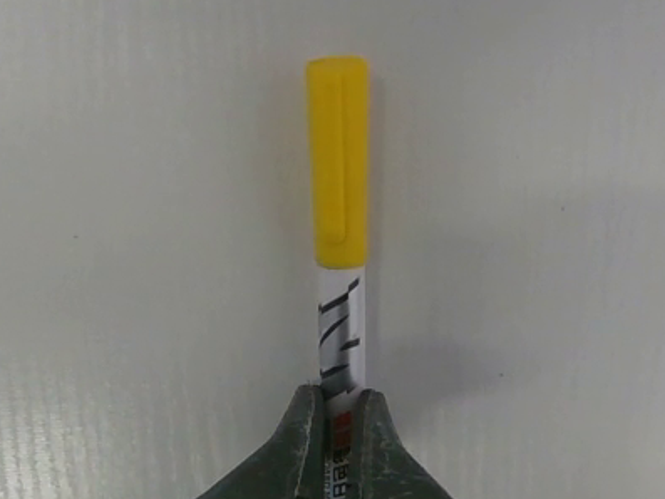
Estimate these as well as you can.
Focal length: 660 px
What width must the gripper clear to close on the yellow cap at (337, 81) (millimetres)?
10 mm
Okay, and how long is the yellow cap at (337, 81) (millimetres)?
40 mm
